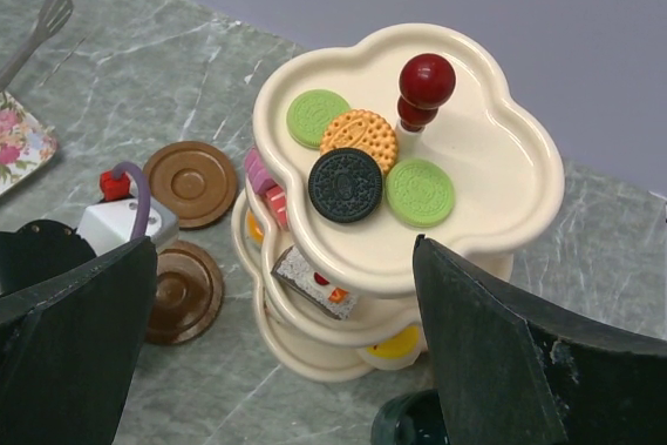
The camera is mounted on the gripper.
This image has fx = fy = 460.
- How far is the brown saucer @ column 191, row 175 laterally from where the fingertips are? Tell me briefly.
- Looks like 0.12 m left.
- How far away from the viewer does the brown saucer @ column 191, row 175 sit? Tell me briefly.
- Around 0.54 m.
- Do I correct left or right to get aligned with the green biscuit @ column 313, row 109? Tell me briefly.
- My answer: right.
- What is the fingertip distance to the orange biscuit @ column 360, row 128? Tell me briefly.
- About 0.16 m.
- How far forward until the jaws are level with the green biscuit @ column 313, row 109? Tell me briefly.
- Close to 0.16 m.
